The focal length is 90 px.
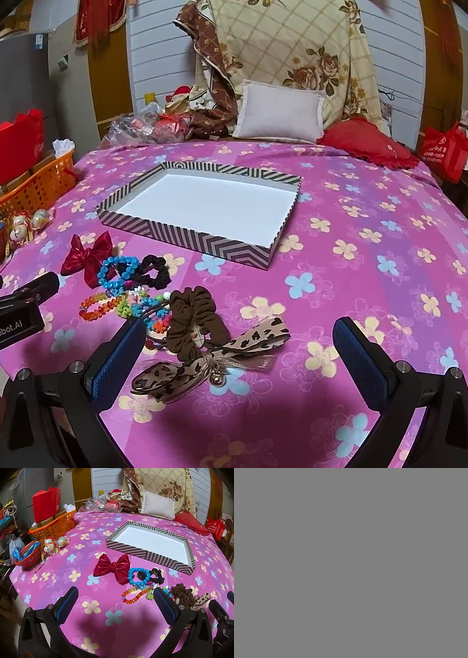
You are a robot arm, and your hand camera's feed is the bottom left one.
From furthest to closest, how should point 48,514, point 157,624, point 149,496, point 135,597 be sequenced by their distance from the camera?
point 149,496 → point 48,514 → point 135,597 → point 157,624

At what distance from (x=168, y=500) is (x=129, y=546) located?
1.047 meters

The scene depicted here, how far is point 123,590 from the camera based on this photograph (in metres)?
0.213

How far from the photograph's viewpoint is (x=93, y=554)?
31.3 cm

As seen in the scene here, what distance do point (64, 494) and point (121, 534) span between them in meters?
1.505

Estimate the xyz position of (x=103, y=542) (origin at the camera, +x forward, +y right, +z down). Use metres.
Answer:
(0.367, -0.049, -0.090)

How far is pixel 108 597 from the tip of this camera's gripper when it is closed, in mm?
84

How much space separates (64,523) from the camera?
17.10 inches

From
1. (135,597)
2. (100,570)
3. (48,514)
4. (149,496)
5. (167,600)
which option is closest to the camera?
(167,600)

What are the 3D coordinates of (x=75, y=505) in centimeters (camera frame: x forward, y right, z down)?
(113.6, -65.8, -95.1)

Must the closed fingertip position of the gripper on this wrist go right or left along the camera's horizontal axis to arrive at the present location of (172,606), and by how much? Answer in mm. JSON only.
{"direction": "right", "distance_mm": 53}

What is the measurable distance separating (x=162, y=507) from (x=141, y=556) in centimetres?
87.9

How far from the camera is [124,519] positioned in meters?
0.579

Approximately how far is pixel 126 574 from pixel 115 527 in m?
0.343

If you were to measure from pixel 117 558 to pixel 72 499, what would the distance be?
4.837ft

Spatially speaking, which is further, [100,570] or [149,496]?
[149,496]

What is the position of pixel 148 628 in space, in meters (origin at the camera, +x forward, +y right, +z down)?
(0.143, 0.067, 0.134)

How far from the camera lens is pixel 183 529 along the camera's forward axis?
51.9 centimetres

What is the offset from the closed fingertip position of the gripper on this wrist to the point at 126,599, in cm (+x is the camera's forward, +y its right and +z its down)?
(6.0, 2.4, 4.5)

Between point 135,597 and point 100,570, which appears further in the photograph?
point 100,570

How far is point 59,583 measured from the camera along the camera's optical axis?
22.3cm

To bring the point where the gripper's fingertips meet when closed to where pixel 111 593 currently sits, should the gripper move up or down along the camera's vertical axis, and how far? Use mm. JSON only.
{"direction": "down", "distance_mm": 36}

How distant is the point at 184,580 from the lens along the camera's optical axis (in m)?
0.219

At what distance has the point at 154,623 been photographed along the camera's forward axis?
0.148 metres

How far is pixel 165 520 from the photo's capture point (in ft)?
1.941

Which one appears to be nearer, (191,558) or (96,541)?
(191,558)

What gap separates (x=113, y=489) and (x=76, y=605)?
1304mm
